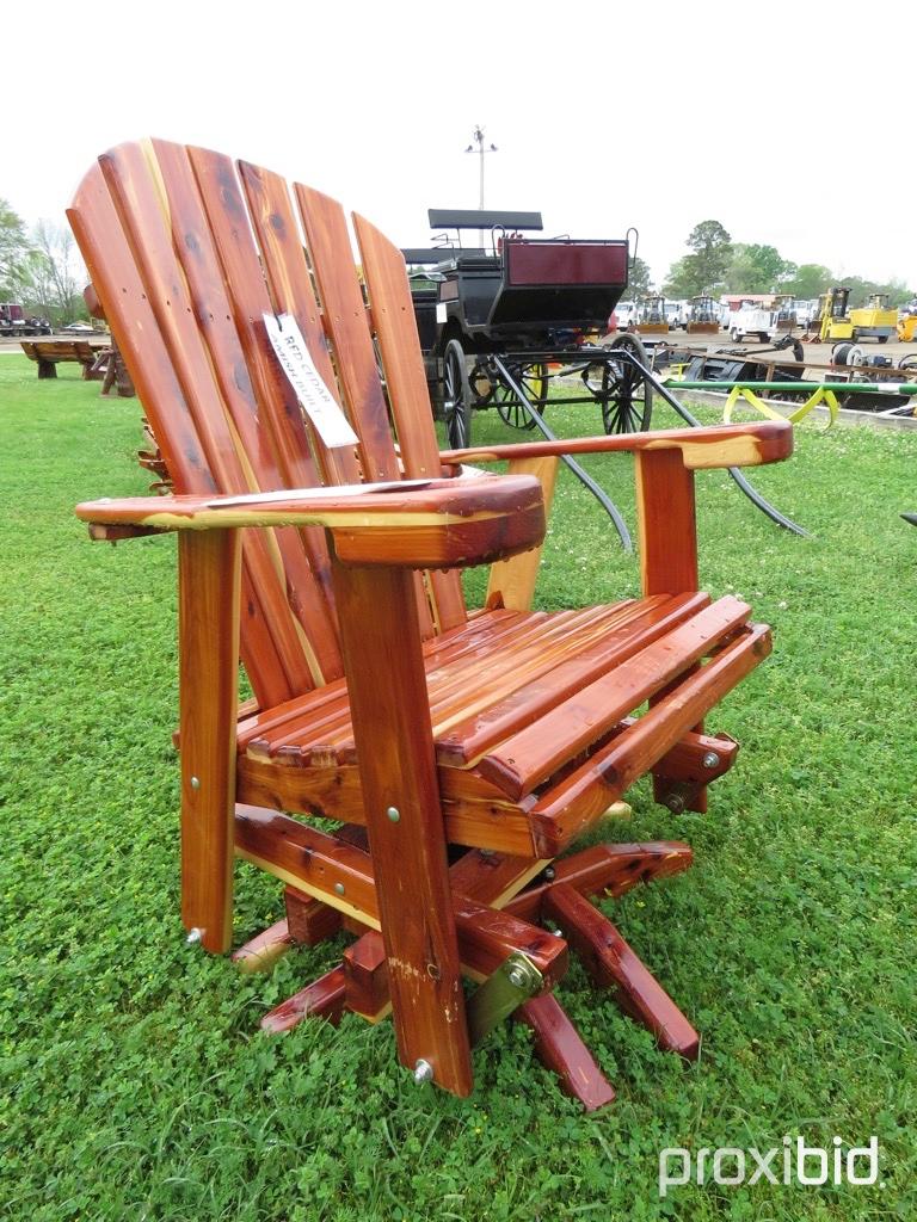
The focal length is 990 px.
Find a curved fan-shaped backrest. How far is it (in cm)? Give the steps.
Position in the image: (235, 386)
Edge pixels: (176, 146), (338, 673)
Apparent size = √((338 − 176)² + (673 − 146)²) = 551 px
Actual size ≈ 86.8 cm
Distance = focal length × actual size / apparent size = 990 × 86.8 / 551 = 156.0 cm
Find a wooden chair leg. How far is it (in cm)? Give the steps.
Position in the image: (402, 818)
Edge pixels: (369, 568), (447, 1088)
Apparent size = √((447 − 369)² + (1088 − 568)²) = 526 px
Actual size ≈ 59.5 cm
Distance = focal length × actual size / apparent size = 990 × 59.5 / 526 = 112.0 cm
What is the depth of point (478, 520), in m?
0.917
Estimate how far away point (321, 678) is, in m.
1.555
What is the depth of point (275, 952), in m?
1.504
